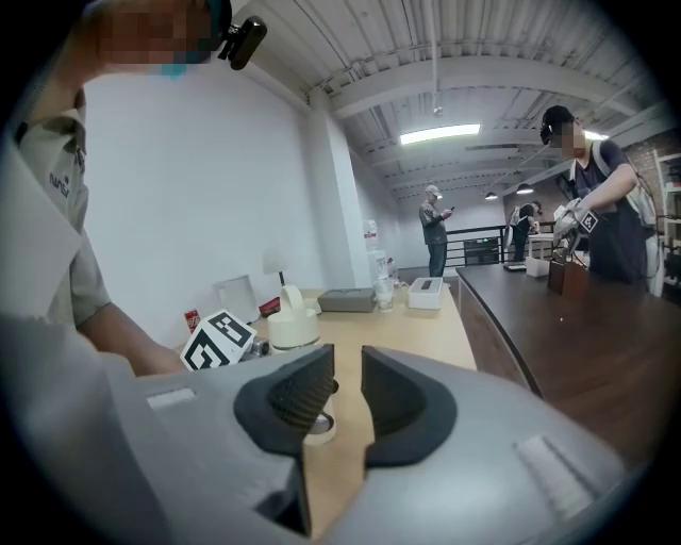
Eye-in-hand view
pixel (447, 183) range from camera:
437.4 cm
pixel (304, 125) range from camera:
138.5 cm
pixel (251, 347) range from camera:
18.2 cm
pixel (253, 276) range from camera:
89.6 cm
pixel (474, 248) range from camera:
543.9 cm
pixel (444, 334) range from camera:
37.8 cm
